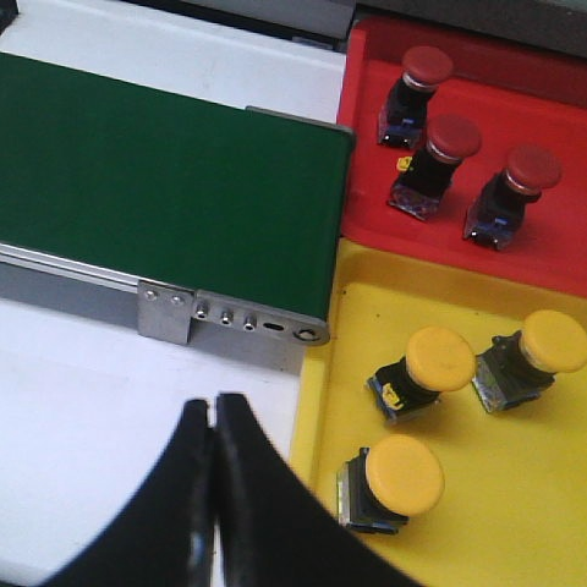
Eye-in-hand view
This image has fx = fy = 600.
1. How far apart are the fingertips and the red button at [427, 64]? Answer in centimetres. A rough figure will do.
41 cm away.
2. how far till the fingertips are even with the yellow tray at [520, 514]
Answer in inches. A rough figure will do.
8 in in the pointing direction.
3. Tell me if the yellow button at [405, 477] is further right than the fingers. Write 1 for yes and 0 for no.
1
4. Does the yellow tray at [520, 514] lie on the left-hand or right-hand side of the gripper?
Going by the photo, right.
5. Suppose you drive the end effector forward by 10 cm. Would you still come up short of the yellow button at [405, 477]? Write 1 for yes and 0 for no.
1
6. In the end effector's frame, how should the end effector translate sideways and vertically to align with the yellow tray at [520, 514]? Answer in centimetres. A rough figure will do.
Move 18 cm right and 19 cm down.
